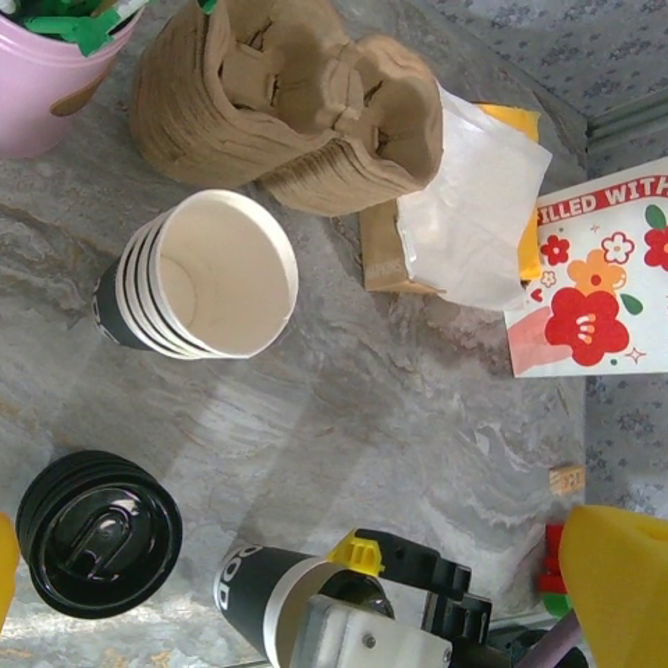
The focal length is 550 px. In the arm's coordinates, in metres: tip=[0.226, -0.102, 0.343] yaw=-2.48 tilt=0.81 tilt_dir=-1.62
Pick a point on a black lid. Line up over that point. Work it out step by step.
Black lid: at (99, 525)
Where the gripper would land: (9, 442)
Error right in the picture ~ 0.046 m
Error up in the picture ~ -0.048 m
Picture right, in the arm's axes = (cos(yaw), sin(yaw)) = (cos(-2.48), sin(-2.48)) = (-0.789, -0.614)
Picture up, in the arm's axes = (-sin(yaw), cos(yaw)) = (0.614, -0.789)
Move = error right * picture right + error up * picture up = 0.046 * (-0.789, -0.614) + (-0.048) * (0.614, -0.789) = (-0.066, 0.010) m
Target = tip + move = (0.226, -0.102) + (-0.066, 0.010) = (0.160, -0.092) m
Distance to move = sqrt((-0.066)**2 + 0.010**2) = 0.067 m
Already lined up (within 0.02 m)? 0.067 >= 0.02, so no
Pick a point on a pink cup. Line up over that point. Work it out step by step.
Pink cup: at (0, 86)
Where the gripper would land: (9, 442)
Error right in the picture ~ -0.031 m
Error up in the picture ~ 0.194 m
Picture right, in the arm's axes = (cos(yaw), sin(yaw)) = (cos(-2.48), sin(-2.48)) = (-0.789, -0.614)
Picture up, in the arm's axes = (-sin(yaw), cos(yaw)) = (0.614, -0.789)
Move = error right * picture right + error up * picture up = -0.031 * (-0.789, -0.614) + 0.194 * (0.614, -0.789) = (0.144, -0.134) m
Target = tip + move = (0.226, -0.102) + (0.144, -0.134) = (0.370, -0.236) m
Distance to move = sqrt(0.144**2 + (-0.134)**2) = 0.197 m
Already lined up (within 0.02 m)? 0.197 >= 0.02, so no
